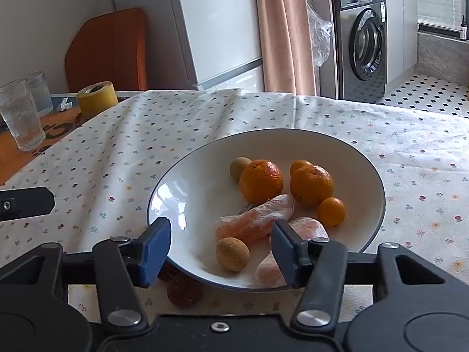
Input: If the camera pans steadily, which direction, left or right, makes the yellow tape roll drop out of view soonest? Return JSON.
Output: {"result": "right"}
Input: Suppose the round brown fruit seen at [232, 255] and the yellow tape roll were shifted, keeping their distances from the camera, so it looked straight through both. Which would be in front, the yellow tape roll or the round brown fruit seen at [232, 255]? Return JSON.
Output: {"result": "the round brown fruit"}
Input: From the camera's viewpoint, should the yellow tape roll be moved left or right to close the sideways gap to the round brown fruit seen at [232, 255]? Return JSON.
Output: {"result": "right"}
